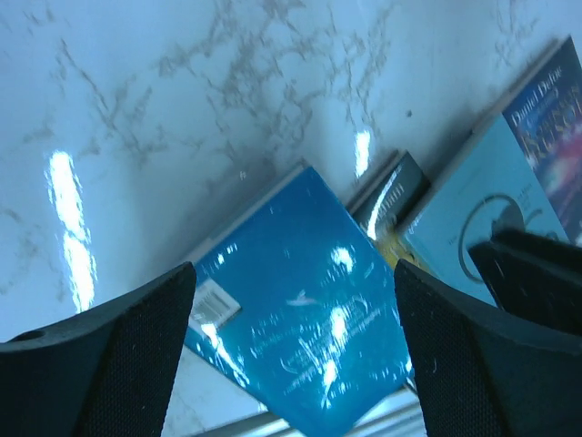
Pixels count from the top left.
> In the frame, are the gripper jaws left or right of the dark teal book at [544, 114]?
left
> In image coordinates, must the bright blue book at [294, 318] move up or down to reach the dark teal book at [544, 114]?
up
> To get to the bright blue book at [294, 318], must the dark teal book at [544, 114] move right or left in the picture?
left
